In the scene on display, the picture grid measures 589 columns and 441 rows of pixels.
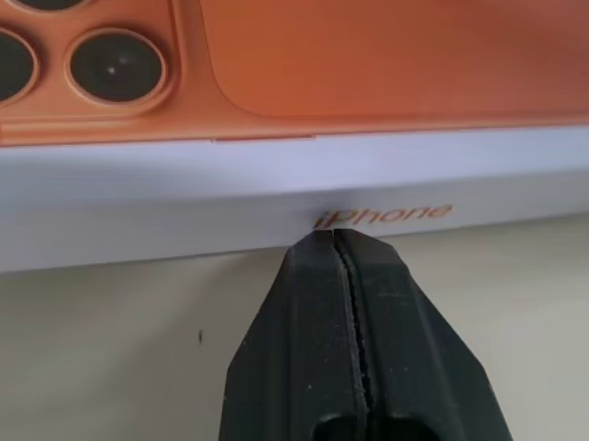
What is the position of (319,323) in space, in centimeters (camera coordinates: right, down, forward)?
(0.3, 1.3, 6.7)

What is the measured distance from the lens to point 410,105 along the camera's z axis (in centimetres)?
9.6

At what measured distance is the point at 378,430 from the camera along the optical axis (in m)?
0.06

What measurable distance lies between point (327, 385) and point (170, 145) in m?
0.04

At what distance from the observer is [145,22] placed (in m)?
0.09

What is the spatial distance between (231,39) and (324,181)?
0.03 metres

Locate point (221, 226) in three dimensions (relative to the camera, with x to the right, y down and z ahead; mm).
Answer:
(-12, 1, 92)

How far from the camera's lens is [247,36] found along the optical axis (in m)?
0.09

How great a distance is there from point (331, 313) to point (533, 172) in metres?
0.06

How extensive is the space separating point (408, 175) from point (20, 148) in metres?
0.06

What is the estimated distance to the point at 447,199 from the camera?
0.10 metres

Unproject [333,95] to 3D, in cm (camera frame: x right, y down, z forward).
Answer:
(0.7, -2.1, 9.2)

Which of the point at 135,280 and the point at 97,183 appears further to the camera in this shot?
the point at 135,280

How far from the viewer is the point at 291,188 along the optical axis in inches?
3.36

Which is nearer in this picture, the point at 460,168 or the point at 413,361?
the point at 413,361

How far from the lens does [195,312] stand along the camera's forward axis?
0.10m

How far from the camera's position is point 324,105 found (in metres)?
0.09

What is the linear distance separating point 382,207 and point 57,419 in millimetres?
65

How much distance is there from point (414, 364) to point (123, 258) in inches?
2.32

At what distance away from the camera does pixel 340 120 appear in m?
0.09
